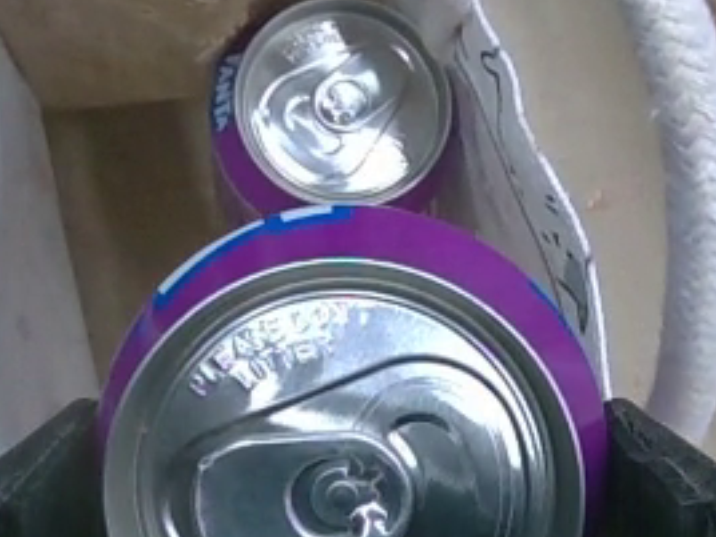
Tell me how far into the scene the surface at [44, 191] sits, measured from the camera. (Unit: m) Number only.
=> 0.336
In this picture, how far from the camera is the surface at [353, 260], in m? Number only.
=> 0.120
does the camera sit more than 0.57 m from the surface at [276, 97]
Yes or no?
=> no
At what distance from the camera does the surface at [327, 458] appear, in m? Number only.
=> 0.116
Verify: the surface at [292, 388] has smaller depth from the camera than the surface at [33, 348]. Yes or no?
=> yes
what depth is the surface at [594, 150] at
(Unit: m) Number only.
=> 0.391
